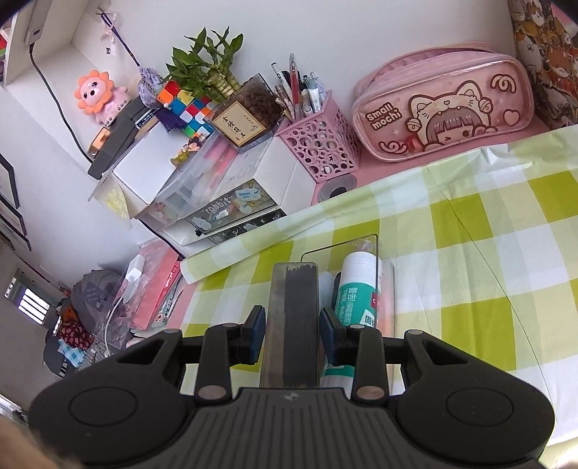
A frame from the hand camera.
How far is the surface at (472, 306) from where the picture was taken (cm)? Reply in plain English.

The z-distance from the camera to the surface at (472, 306) is 16.3cm.

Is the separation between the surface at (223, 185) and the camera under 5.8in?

No.

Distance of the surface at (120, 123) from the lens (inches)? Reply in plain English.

The camera sees the surface at (120, 123) at a depth of 12.0in.

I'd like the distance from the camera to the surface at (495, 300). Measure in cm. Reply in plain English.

Seen from the camera, the surface at (495, 300) lies at a depth of 15.2cm.

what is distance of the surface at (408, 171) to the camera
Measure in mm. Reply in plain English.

The surface at (408, 171) appears at a camera distance of 246mm.

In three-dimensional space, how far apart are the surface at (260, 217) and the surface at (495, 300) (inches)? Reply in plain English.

The vector from the surface at (260, 217) to the surface at (495, 300) has a length of 10.8in.

